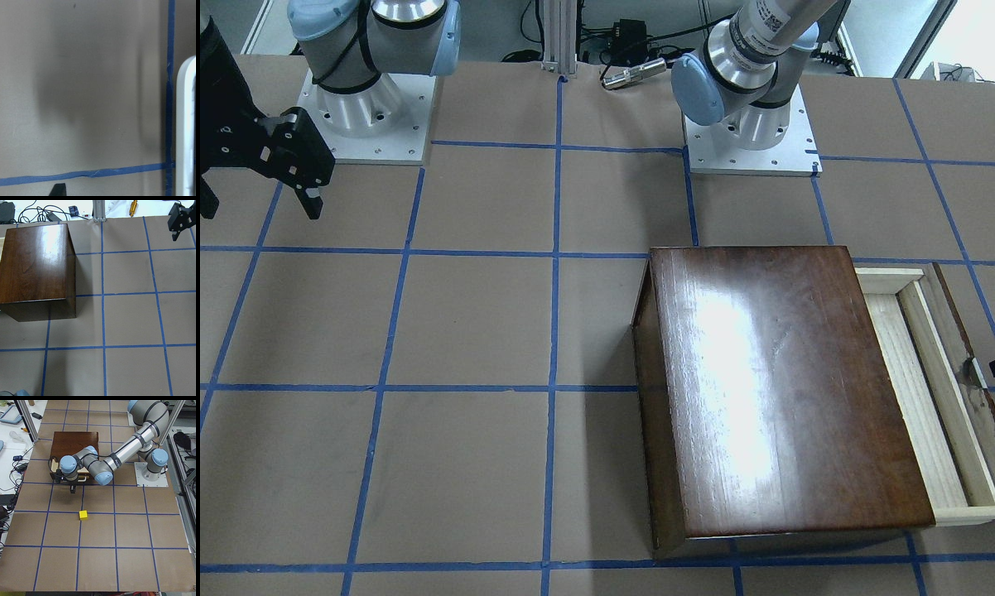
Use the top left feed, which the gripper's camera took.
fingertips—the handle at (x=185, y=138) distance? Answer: About 0.070 m.
